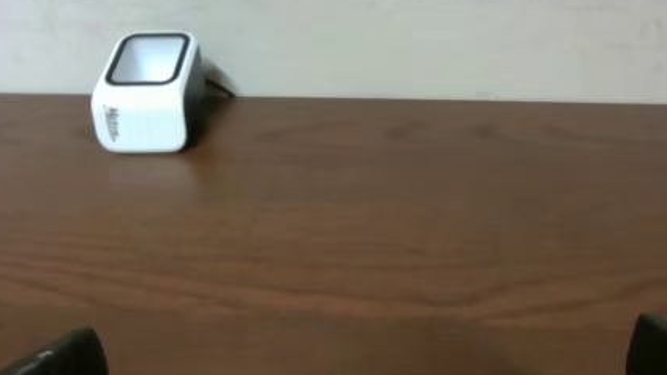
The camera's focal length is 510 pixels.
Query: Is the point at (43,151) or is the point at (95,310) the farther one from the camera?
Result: the point at (43,151)
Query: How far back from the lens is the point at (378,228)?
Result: approx. 394 mm
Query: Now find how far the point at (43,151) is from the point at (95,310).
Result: approx. 260 mm
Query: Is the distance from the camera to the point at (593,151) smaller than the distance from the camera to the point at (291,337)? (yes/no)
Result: no
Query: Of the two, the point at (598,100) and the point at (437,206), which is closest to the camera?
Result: the point at (437,206)
